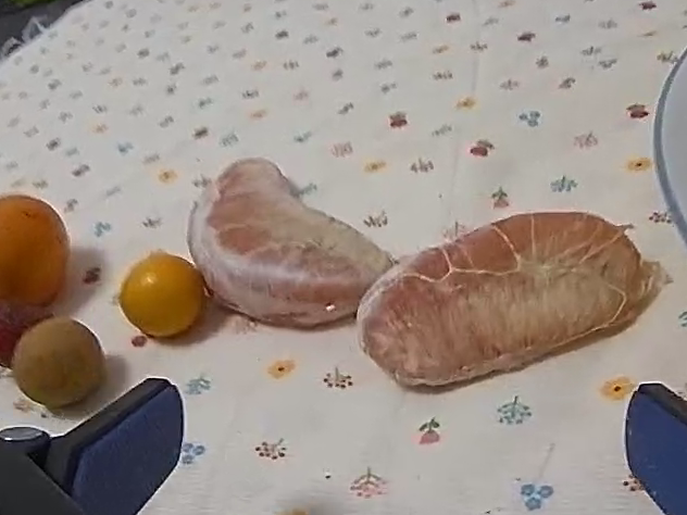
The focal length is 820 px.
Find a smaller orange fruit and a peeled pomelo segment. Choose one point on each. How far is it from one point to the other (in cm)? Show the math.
Smaller orange fruit: at (163, 286), depth ≈ 22.5 cm
Peeled pomelo segment: at (272, 256), depth ≈ 22.3 cm
Difference across the image ≈ 3.3 cm
Depth difference = 22.5 − 22.3 = 0.2 cm
Total distance = √(difference across the image² + depth difference²) = √(3.3² + 0.2²) = 3.3 cm
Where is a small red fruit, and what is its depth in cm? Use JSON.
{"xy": [0, 325], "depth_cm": 22.3}
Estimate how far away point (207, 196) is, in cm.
26.0
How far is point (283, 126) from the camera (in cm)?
32.0
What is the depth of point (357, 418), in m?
0.192
